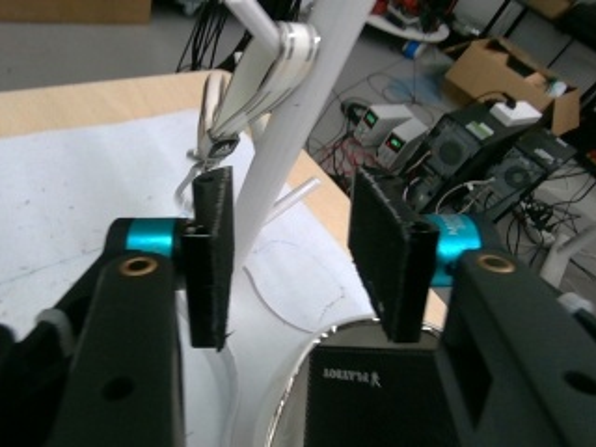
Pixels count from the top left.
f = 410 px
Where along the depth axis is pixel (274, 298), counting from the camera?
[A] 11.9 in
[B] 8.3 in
[A]
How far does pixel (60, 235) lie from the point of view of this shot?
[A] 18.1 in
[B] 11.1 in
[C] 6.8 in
[B]
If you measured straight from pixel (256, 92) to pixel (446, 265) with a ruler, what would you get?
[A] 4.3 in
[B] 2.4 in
[A]
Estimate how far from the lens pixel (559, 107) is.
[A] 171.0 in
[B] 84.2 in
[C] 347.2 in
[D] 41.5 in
[B]
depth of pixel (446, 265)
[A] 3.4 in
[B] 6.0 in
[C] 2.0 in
[A]
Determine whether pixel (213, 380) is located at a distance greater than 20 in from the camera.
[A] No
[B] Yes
[A]
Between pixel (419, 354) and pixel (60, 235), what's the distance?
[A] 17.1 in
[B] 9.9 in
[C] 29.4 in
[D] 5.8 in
[B]
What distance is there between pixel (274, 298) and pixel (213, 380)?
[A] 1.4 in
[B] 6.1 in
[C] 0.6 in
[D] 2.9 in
[D]
